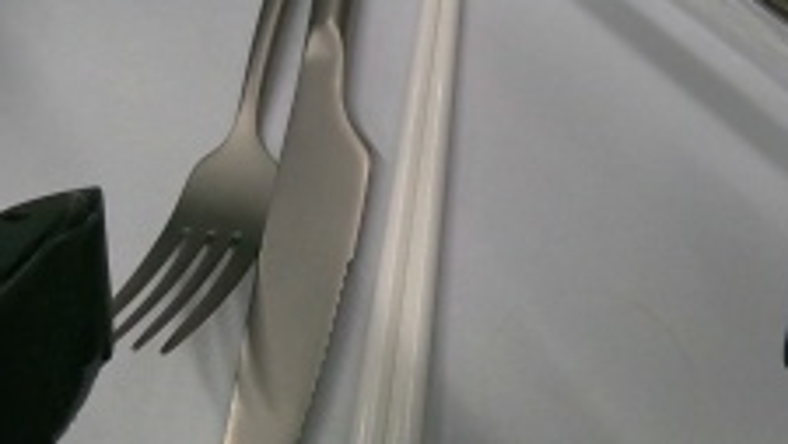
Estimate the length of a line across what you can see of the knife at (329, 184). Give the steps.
Real span ~ 1.9 cm
Edge pixels: (280, 175), (362, 191)
Span in the image = sqrt((362 - 280)**2 + (191 - 175)**2) = 84 px
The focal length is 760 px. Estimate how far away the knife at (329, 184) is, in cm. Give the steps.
Distance from the camera = focal length * real span / span in the image = 760 * 1.9 / 84 = 17.2 cm
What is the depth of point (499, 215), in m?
0.162
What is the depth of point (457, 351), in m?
0.149
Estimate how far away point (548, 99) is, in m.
0.174
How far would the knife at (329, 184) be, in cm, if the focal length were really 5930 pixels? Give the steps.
Distance from the camera = focal length * real span / span in the image = 5930 * 1.9 / 84 = 134.1 cm
